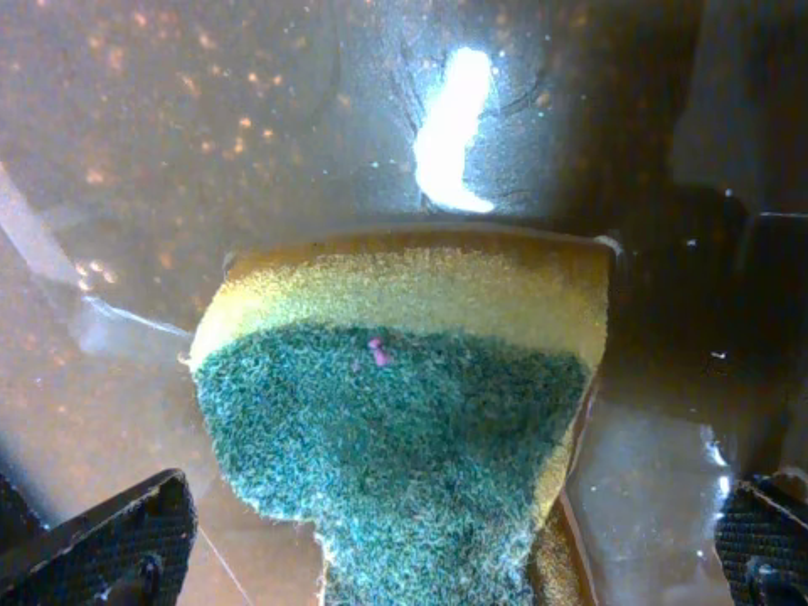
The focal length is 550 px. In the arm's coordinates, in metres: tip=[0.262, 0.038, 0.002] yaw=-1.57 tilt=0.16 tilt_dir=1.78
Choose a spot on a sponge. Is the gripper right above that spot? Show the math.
Sponge: pixel (399, 345)
Where the gripper would land: (459, 464)
Error right in the image ~ -0.006 m
Error up in the image ~ 0.035 m
Image right, in the arm's axes = (cos(yaw), sin(yaw)) = (cos(-1.57), sin(-1.57)) = (0.001, -1.000)
Image up, in the arm's axes = (-sin(yaw), cos(yaw)) = (1.000, 0.001)
Move = error right * image right + error up * image up = -0.006 * (0.001, -1.000) + 0.035 * (1.000, 0.001) = (0.035, 0.006) m
Target = tip + move = (0.262, 0.038) + (0.035, 0.006) = (0.297, 0.044) m
Length of the move = sqrt(0.035**2 + 0.006**2) = 0.036 m
Lined up (within 0.02 m)? 0.036 >= 0.02, so no
